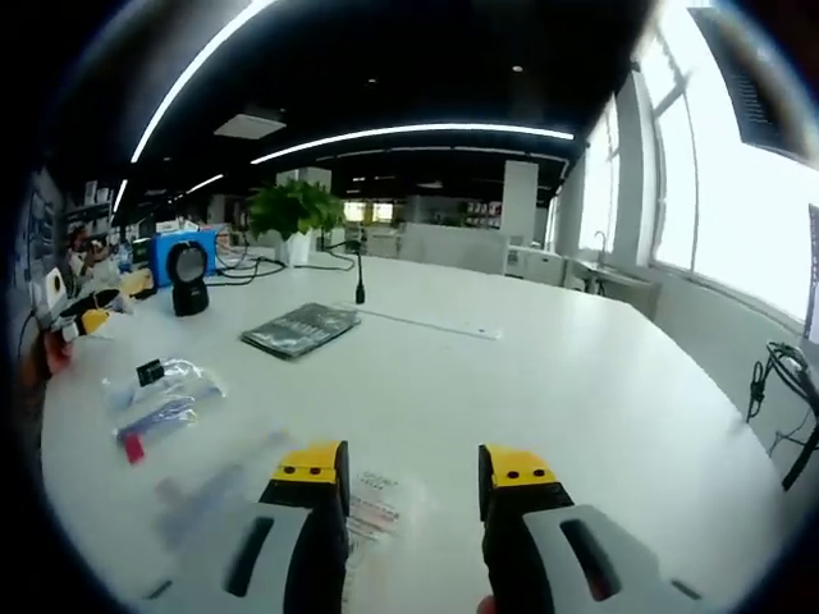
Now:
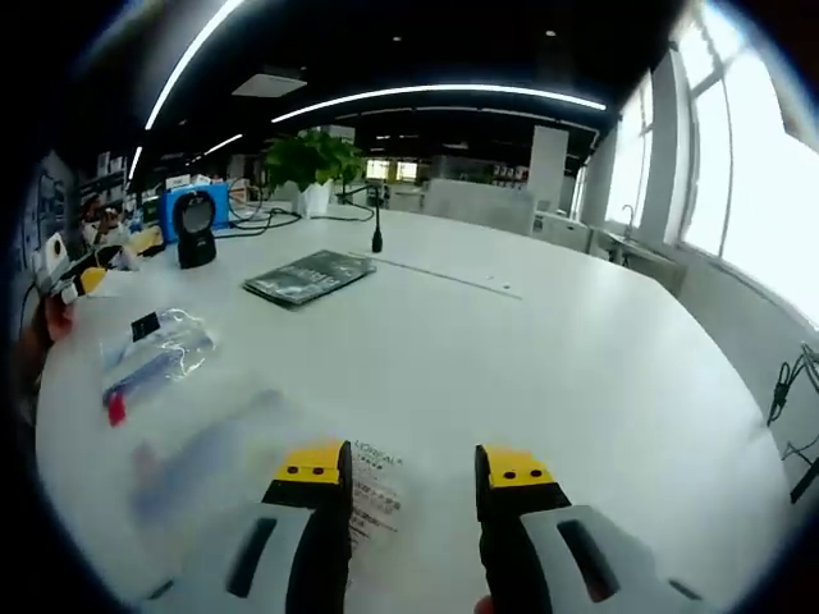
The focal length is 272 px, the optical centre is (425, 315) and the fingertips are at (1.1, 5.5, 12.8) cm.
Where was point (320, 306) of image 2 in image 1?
[315, 357]
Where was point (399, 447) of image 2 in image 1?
[398, 472]
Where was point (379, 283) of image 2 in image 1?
[366, 333]
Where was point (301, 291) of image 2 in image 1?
[296, 343]
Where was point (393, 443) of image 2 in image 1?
[392, 469]
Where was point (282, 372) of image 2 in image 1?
[288, 417]
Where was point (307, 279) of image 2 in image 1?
[300, 332]
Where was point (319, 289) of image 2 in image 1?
[311, 342]
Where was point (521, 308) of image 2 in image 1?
[503, 349]
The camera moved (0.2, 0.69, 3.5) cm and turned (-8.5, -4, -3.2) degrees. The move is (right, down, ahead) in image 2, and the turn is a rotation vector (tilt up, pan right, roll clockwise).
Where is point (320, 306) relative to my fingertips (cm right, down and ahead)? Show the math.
Match in image 1: (315, 357)
Lens distortion: too large to triangulate
Depth by eye ≈ 27.2 cm
Right of the camera ≈ -11.1 cm
Down from the camera ≈ -1.0 cm
Offset = (right, down, depth) − fingertips = (-11.1, -1.0, 27.2) − (1.1, 5.5, 12.8) = (-12.2, -6.5, 14.4) cm
Is that point where the fingertips would close? no
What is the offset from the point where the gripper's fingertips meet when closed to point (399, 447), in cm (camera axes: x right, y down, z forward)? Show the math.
Match in image 1: (398, 472)
Lens distortion: too large to triangulate
Depth by eye ≈ 13.9 cm
Right of the camera ≈ -1.4 cm
Down from the camera ≈ 7.3 cm
Offset = (right, down, depth) − fingertips = (-1.4, 7.3, 13.9) − (1.1, 5.5, 12.8) = (-2.5, 1.8, 1.1) cm
Is that point where the fingertips would close? maybe
